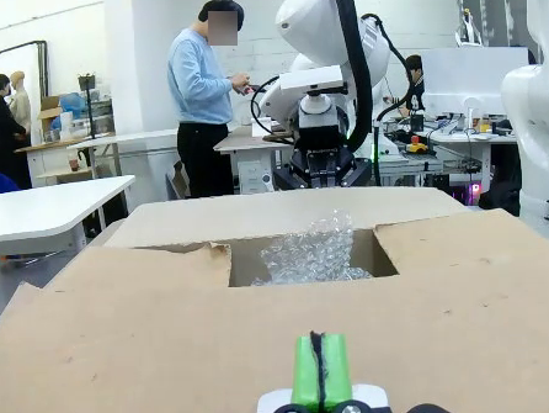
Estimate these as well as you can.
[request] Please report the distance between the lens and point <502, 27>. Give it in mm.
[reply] 4184 mm
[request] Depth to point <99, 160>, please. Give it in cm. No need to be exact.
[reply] 423 cm
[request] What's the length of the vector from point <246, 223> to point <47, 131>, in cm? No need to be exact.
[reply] 555 cm
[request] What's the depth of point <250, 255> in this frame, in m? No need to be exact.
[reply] 0.36 m
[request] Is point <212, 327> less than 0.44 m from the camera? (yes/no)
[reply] Yes
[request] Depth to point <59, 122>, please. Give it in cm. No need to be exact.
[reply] 497 cm
